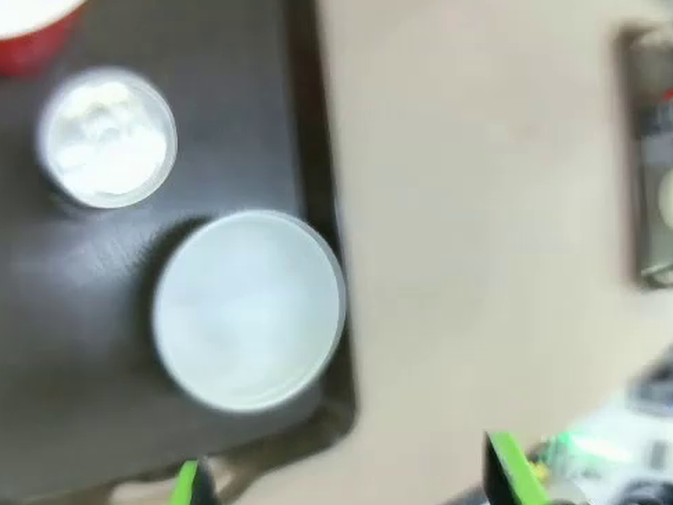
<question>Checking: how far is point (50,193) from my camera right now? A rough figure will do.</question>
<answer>Somewhere near 252 millimetres.</answer>
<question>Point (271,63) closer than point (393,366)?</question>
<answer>Yes.</answer>
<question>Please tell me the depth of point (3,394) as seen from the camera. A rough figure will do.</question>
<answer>About 239 millimetres.</answer>
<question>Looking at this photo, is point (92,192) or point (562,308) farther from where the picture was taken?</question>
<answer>The farther one is point (562,308).</answer>
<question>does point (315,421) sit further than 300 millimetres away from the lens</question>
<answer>Yes.</answer>
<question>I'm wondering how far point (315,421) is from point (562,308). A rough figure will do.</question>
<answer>Around 336 millimetres.</answer>
